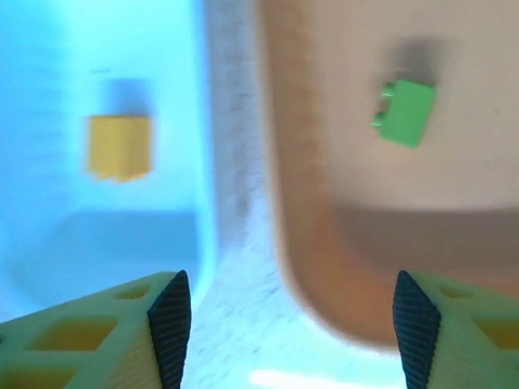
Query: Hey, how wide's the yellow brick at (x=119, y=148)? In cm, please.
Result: 4.0 cm.
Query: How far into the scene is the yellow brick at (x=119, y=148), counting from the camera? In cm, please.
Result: 26.6 cm.
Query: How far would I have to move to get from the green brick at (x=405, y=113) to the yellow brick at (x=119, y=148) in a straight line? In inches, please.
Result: 6.9 in.
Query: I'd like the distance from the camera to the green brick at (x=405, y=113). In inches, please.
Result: 8.2 in.
